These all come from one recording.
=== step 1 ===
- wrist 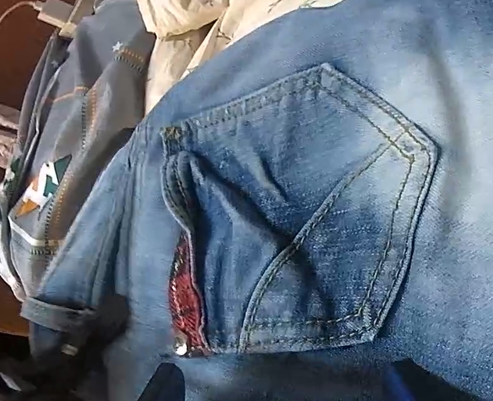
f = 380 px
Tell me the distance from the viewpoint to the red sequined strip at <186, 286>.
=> Roughly 6.0 inches
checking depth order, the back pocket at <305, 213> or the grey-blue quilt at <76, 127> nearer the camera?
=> The back pocket
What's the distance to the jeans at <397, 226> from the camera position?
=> Roughly 4.2 inches
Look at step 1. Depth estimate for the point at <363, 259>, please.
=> Roughly 4.4 inches
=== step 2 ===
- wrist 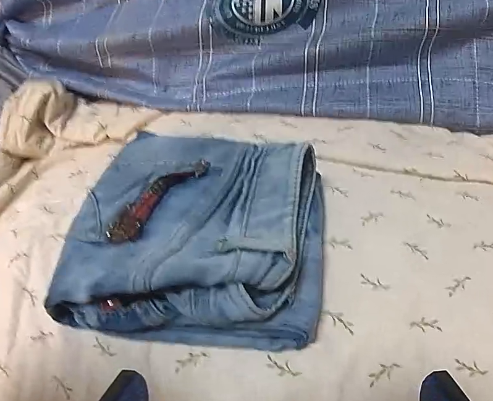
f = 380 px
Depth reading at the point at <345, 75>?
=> Roughly 19.5 inches
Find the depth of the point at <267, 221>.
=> Roughly 11.8 inches
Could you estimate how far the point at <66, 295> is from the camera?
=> Roughly 9.9 inches
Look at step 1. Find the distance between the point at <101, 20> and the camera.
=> Roughly 18.3 inches
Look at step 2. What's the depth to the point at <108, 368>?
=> Roughly 10.0 inches
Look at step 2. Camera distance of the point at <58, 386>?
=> Roughly 9.6 inches
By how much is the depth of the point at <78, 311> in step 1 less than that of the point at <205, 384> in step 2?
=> 2.0 inches
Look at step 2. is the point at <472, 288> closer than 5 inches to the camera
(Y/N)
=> N
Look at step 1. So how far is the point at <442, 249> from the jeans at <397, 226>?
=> Roughly 0.6 inches
